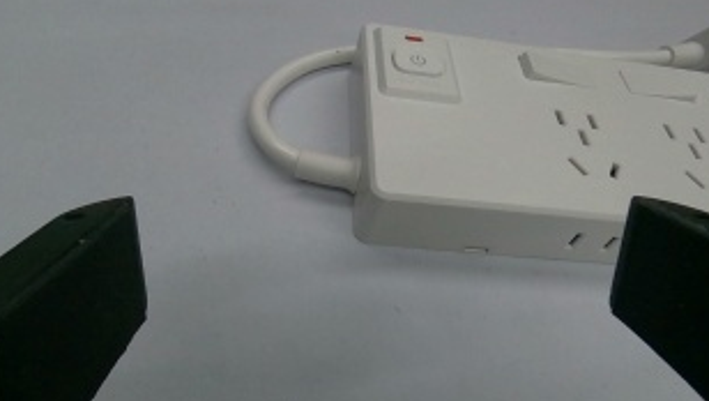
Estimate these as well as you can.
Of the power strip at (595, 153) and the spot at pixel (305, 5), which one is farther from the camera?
The spot at pixel (305, 5) is further.
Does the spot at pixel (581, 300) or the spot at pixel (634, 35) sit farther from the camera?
The spot at pixel (634, 35) is deeper.
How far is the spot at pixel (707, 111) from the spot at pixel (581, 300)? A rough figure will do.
It's about 0.10 m.
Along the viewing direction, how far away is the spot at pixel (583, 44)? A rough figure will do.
Estimated at 0.27 m.
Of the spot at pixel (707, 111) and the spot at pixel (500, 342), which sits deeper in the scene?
The farther one is the spot at pixel (707, 111).
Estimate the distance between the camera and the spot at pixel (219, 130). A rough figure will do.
Close to 0.18 m.
